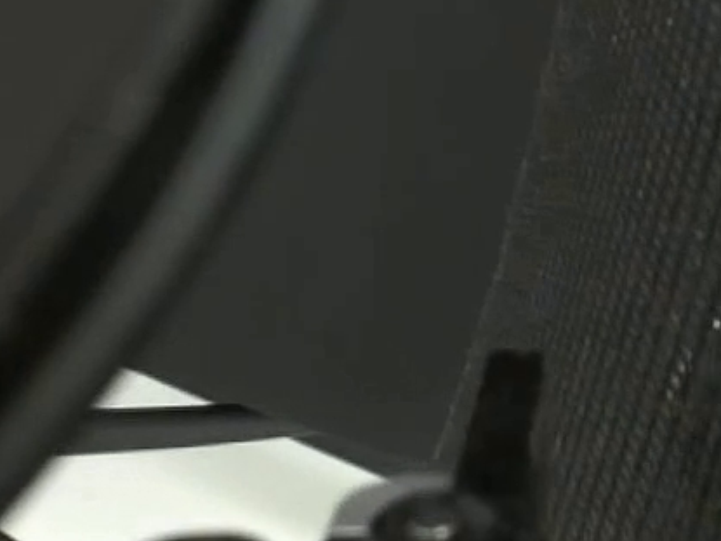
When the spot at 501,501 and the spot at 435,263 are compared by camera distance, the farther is the spot at 435,263.
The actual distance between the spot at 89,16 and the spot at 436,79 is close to 7.4 inches.
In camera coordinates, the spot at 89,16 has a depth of 28.3 inches.
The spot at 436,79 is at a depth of 26.6 inches.
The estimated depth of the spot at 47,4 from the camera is 28.6 inches.
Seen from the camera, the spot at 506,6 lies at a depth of 25.4 inches.
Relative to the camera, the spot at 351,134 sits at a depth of 27.7 inches.
